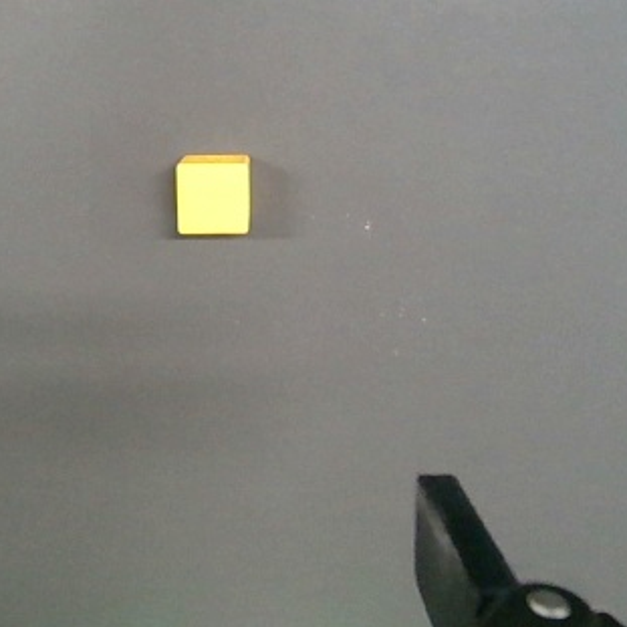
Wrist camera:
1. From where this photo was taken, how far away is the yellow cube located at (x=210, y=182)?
54.6 centimetres.
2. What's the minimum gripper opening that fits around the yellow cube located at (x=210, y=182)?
4.9 centimetres.
